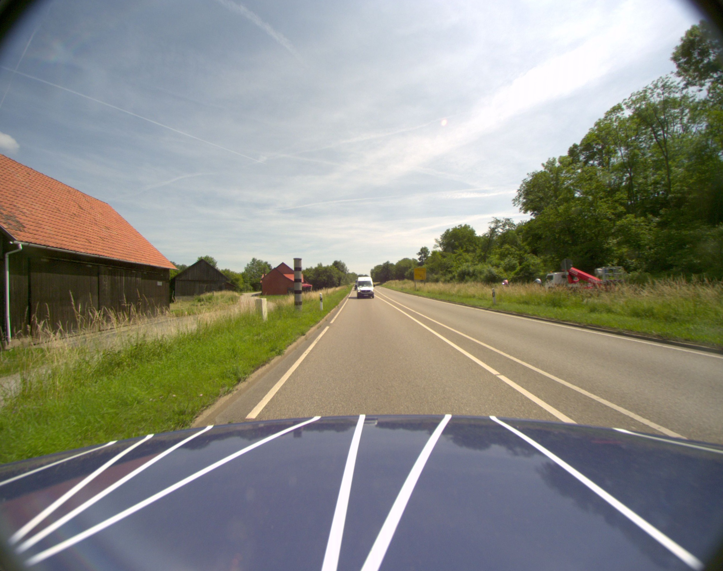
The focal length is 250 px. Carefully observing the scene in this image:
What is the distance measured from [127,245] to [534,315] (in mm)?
26987

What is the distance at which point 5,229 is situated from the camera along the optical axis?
10.4m

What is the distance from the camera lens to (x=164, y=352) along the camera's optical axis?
541cm

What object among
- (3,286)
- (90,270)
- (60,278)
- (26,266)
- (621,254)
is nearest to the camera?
(3,286)

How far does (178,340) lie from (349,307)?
46.4 ft

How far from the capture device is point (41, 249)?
11337 mm

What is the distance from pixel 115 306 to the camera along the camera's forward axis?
16710 mm

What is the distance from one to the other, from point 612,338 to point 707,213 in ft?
141

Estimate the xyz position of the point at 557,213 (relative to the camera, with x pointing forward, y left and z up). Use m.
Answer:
(30.67, -23.49, 8.98)

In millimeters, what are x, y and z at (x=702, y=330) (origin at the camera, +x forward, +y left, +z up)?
(6495, -8689, -1069)

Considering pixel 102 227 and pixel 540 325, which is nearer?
pixel 540 325

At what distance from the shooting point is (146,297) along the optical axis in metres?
20.2

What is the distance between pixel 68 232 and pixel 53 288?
3.87 metres

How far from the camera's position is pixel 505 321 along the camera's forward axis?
1054 centimetres

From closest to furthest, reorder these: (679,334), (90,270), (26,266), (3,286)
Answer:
(679,334)
(3,286)
(26,266)
(90,270)

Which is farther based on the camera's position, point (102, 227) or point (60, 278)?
point (102, 227)

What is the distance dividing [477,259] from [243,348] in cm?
6507

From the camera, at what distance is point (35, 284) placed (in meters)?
11.7

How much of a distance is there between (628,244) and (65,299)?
4782 cm

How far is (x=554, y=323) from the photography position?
30.0 ft

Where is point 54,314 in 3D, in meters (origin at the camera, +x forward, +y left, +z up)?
(12.51, 15.21, -1.27)

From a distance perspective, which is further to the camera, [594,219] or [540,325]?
[594,219]

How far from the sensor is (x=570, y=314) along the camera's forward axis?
992cm
